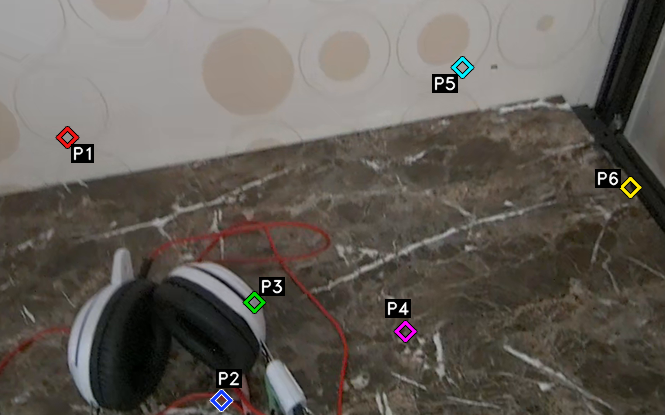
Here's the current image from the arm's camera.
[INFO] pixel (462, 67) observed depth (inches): 24.6
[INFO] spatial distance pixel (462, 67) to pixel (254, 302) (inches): 14.7
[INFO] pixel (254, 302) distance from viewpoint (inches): 16.3
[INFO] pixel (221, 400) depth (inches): 17.1
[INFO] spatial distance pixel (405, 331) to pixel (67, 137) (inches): 17.9
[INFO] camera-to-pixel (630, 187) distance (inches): 22.1
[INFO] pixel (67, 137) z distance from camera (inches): 24.2
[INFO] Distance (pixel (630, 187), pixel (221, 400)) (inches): 17.8
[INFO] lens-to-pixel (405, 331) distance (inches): 18.3
